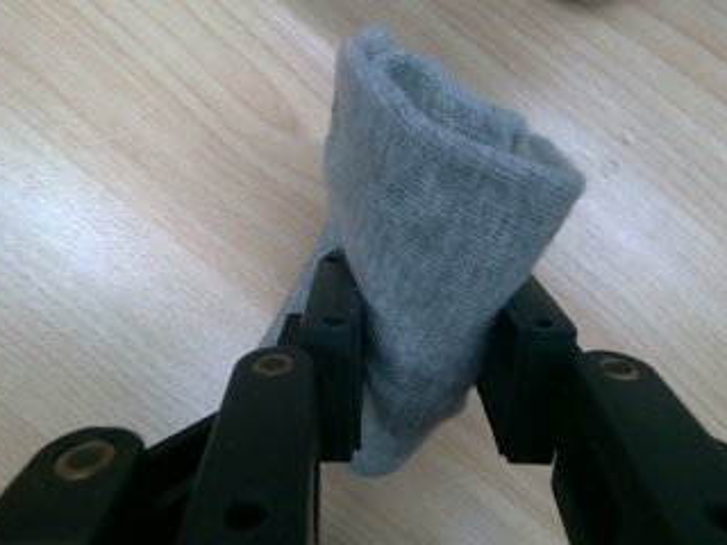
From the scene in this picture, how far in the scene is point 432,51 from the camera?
131 millimetres

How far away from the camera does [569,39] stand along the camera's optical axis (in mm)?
133

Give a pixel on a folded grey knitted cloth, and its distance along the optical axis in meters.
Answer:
(441, 194), 0.070 meters

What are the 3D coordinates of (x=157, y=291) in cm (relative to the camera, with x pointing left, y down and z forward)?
(5.4, 0.5, 13.0)

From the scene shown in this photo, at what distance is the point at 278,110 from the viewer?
130mm

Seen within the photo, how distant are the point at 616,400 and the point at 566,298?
0.08 m

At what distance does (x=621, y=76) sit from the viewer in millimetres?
133

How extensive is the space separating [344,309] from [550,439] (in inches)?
1.54

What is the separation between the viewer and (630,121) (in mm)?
134

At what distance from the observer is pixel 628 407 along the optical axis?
6.1cm

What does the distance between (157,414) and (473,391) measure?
0.08 metres

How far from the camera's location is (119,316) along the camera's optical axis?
0.427 feet

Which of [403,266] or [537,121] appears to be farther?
[537,121]

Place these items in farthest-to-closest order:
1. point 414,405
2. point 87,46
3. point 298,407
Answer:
point 87,46, point 414,405, point 298,407

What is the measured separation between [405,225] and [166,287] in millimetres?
80

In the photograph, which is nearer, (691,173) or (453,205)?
(453,205)

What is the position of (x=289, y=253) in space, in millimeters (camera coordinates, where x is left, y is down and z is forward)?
(19, -5, 131)

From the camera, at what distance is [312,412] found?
6.2 cm
